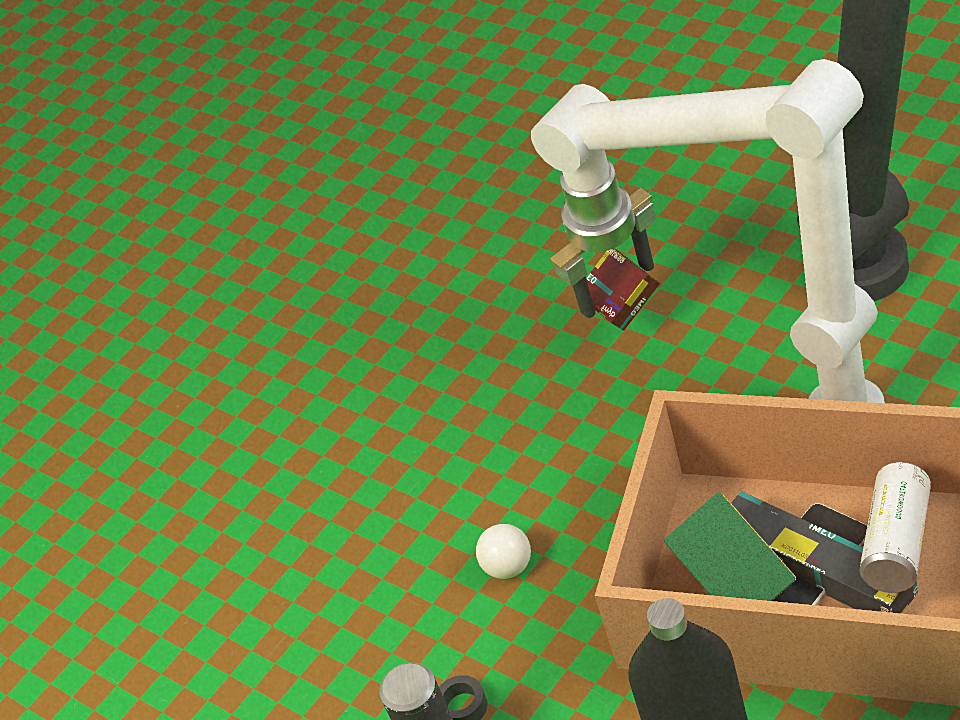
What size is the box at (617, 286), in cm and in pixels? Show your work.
Actual span ~ 6.6 cm
Edge pixels: (598, 312), (635, 264)
Span in pixels = sqrt((635 - 598)**2 + (312 - 264)**2) = 61 px
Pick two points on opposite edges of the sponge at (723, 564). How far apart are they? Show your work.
Actual span ~ 7.4 cm
Edge pixels: (701, 584), (758, 534)
Span in pixels = sqrt((758 - 701)**2 + (584 - 534)**2) = 76 px
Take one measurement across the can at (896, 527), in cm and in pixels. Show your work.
Actual span ~ 5.2 cm
Edge pixels: (868, 522), (923, 532)
Span in pixels = sqrt((923 - 868)**2 + (532 - 522)**2) = 56 px
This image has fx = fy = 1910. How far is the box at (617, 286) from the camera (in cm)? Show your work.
Distance = focal length * actual span / span in pixels = 1910 * 6.6 / 61 = 206.7 cm
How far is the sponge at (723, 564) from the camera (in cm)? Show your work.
Distance = focal length * actual span / span in pixels = 1910 * 7.4 / 76 = 186.0 cm
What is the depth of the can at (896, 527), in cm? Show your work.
Distance = focal length * actual span / span in pixels = 1910 * 5.2 / 56 = 177.4 cm
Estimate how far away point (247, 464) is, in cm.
218.2
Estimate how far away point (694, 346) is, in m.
2.148
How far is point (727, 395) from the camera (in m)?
1.924
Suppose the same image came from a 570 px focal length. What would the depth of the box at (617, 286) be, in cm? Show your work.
Distance = focal length * actual span / span in pixels = 570 * 6.6 / 61 = 61.7 cm
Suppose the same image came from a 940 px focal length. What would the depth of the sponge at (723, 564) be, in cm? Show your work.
Distance = focal length * actual span / span in pixels = 940 * 7.4 / 76 = 91.5 cm
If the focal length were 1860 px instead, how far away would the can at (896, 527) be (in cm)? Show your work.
Distance = focal length * actual span / span in pixels = 1860 * 5.2 / 56 = 172.7 cm
